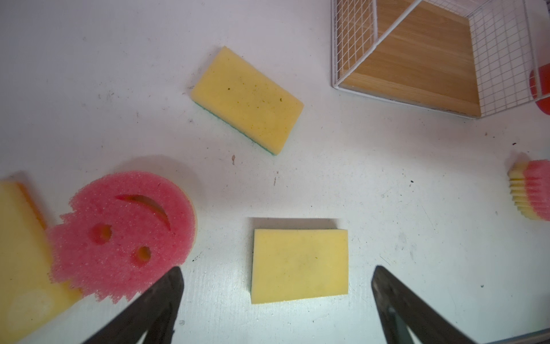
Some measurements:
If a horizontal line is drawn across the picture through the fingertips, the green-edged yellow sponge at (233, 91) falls above it.
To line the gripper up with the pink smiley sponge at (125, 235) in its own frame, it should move 12.5cm left and 3.0cm down.
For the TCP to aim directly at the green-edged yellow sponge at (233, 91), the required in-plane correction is 4.8cm left and 6.3cm up.
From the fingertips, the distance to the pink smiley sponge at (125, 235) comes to 14.1cm.
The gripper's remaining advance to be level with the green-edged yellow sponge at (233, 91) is 17.0cm.
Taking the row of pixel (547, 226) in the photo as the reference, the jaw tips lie below it.
